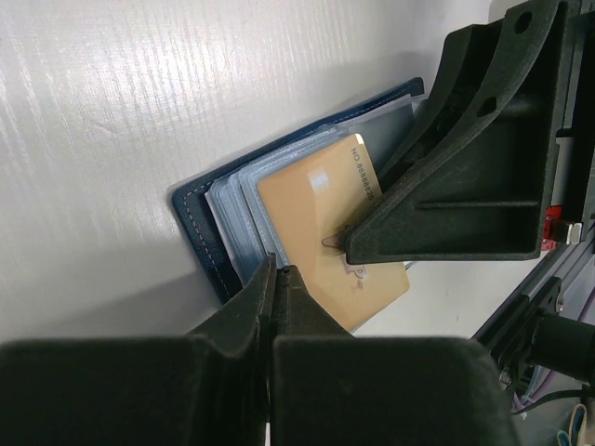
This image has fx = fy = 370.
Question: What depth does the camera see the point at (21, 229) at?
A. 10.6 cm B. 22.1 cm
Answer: A. 10.6 cm

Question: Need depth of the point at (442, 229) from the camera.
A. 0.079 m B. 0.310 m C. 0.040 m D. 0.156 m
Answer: D. 0.156 m

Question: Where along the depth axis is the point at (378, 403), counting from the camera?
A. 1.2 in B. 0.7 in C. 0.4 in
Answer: A. 1.2 in

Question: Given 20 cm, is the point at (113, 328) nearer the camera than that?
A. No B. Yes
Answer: B. Yes

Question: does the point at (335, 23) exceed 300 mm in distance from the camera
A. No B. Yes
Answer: A. No

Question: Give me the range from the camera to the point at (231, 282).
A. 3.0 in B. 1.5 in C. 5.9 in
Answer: C. 5.9 in

